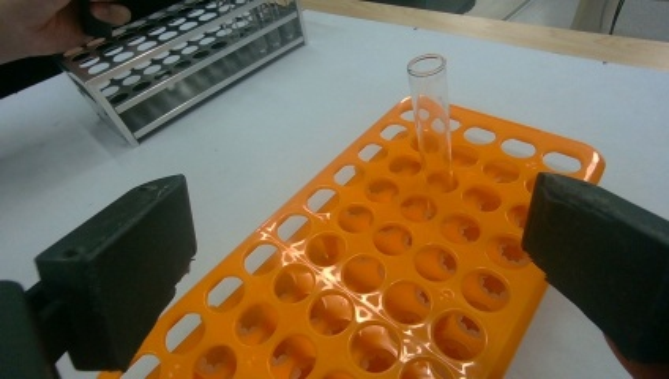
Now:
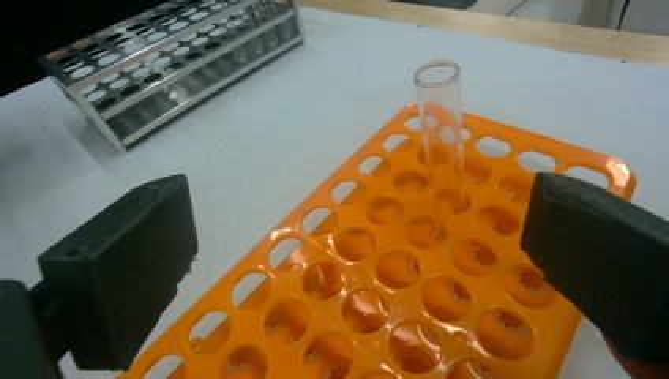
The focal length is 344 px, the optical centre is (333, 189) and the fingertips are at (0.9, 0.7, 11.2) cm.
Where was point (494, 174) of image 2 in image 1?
[480, 159]
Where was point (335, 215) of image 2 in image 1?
[337, 195]
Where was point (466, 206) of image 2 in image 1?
[454, 185]
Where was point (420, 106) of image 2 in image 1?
[413, 100]
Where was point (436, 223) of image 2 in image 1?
[427, 201]
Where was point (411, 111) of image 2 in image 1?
[405, 105]
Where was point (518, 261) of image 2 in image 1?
[499, 232]
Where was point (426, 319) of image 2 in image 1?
[418, 277]
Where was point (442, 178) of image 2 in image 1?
[433, 162]
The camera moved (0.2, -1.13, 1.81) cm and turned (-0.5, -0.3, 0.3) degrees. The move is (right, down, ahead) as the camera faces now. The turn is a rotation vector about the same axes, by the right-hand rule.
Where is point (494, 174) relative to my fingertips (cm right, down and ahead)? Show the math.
In image 1: (480, 159)
Lens distortion: small
Without the rotation = (480, 159) rotated by (0.5, 0.3, -0.3) degrees = (482, 155)
Disparity in y = 155 - 174 = -19 px
Pixels from centre = 155 - 189 = -34 px
Depth = (focal length × move down - pixels from centre × move ahead) / disparity = (344 × (-1.13) - (-34) × 1.81) / (-19) = (-388.72 - (-61.54)) / (-19) = -327.18 / (-19) = 17.2 cm
Right of the camera = (x - centre x) × depth / focal length = (494 - 333) × 17.2 / 344 = 8.0 cm
Down from the camera = (y - centre y) × depth / focal length = (174 - 189) × 17.2 / 344 = -0.8 cm
From the fingertips = (right, down, depth) - fingertips = (8.0, -0.8, 17.2) - (0.9, 0.7, 11.2) = (7.1, -1.5, 6.0) cm
Would the fingertips close on that exact spot? no
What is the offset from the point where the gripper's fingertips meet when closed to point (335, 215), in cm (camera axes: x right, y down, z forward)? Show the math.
In image 1: (337, 195)
Lens distortion: small
Without the rotation = (337, 195) rotated by (0.5, 0.3, -0.3) degrees = (339, 192)
Disparity in y = 192 - 215 = -23 px
Pixels from centre = 192 - 189 = 3 px
Depth = (focal length × move down - pixels from centre × move ahead) / disparity = (344 × (-1.13) - 3 × 1.81) / (-23) = (-388.72 - 5.43) / (-23) = -394.15 / (-23) = 17.1 cm
Right of the camera = (x - centre x) × depth / focal length = (335 - 333) × 17.1 / 344 = 0.1 cm
Down from the camera = (y - centre y) × depth / focal length = (215 - 189) × 17.1 / 344 = 1.3 cm
From the fingertips = (right, down, depth) - fingertips = (0.1, 1.3, 17.1) - (0.9, 0.7, 11.2) = (-0.8, 0.6, 5.9) cm
Would the fingertips close on that exact spot? no
